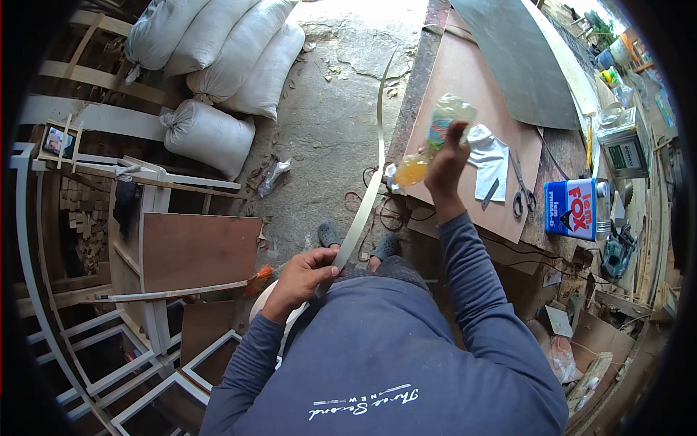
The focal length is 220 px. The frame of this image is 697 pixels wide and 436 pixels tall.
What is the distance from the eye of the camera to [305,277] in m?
0.358

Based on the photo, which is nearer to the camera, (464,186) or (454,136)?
(454,136)

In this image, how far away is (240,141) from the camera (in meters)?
1.285

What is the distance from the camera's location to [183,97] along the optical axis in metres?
1.070

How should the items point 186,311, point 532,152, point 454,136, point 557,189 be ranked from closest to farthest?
point 454,136 < point 557,189 < point 532,152 < point 186,311

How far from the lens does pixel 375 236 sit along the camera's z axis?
1412 millimetres

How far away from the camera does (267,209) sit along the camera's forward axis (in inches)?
59.24

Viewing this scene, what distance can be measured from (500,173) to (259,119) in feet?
5.154

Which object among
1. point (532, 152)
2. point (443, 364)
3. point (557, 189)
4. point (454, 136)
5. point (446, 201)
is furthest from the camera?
point (532, 152)

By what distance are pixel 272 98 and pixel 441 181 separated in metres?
1.419

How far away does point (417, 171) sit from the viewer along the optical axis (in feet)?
1.206

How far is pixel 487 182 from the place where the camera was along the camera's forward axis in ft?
1.741

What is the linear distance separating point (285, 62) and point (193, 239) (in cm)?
128.3

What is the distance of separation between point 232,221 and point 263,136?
0.658 metres

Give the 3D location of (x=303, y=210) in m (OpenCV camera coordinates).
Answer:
(-0.300, -0.061, 1.467)

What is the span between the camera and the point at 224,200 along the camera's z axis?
1.612m

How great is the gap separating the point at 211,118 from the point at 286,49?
0.702 metres

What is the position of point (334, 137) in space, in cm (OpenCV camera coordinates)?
(-9.3, -53.4, 138.3)

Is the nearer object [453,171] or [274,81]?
[453,171]

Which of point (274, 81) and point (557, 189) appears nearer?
point (557, 189)

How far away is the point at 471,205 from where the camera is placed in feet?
1.786

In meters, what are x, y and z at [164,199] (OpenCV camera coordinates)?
(-0.911, -0.100, 0.821)

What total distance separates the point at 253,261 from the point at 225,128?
0.936 meters
